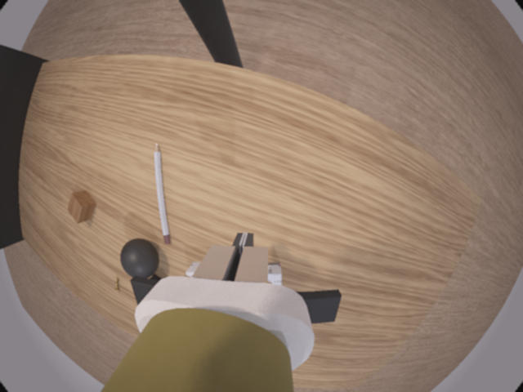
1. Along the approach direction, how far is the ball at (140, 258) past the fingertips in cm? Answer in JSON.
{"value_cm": 4}
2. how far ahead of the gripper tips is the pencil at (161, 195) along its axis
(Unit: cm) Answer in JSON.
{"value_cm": 8}
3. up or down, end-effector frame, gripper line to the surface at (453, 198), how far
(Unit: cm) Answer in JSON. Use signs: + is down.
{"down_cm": -2}
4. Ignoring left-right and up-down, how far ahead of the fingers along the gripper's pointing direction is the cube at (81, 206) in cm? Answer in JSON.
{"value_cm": 5}
